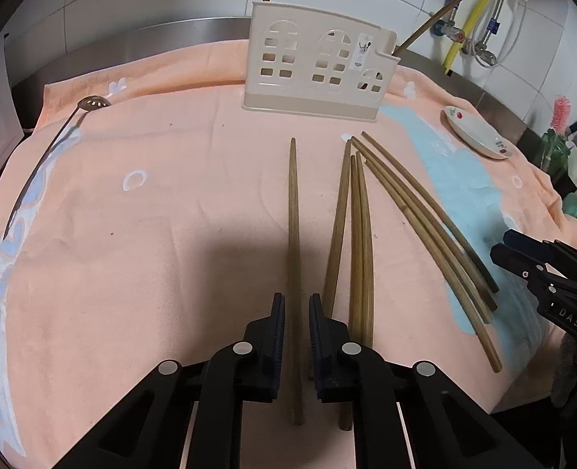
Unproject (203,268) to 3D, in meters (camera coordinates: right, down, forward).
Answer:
(-0.053, 0.021, 0.143)

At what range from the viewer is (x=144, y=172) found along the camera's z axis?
0.604ft

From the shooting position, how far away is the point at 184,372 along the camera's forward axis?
2.65 inches

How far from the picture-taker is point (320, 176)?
0.212 m

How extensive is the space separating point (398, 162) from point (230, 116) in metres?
0.204

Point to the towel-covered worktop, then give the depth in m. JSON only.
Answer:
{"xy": [156, 221], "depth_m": 0.158}

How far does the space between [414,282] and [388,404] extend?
128mm

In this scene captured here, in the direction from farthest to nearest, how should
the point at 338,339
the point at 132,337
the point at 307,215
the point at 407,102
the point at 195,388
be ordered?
the point at 407,102 > the point at 307,215 > the point at 132,337 > the point at 338,339 > the point at 195,388

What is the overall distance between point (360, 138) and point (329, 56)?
0.109 metres

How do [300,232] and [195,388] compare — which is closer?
[195,388]

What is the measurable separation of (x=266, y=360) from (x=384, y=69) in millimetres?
330

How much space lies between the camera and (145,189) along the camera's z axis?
17.4 centimetres

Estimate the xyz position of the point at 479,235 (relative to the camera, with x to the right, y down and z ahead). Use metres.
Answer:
(0.208, 0.000, 0.206)

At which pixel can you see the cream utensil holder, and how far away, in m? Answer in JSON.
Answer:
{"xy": [318, 79], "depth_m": 0.249}

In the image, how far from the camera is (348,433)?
0.096m

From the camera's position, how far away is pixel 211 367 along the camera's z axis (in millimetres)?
67

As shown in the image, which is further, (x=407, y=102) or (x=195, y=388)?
(x=407, y=102)

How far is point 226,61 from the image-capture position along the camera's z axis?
291 mm

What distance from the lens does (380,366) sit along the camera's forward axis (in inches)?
2.63
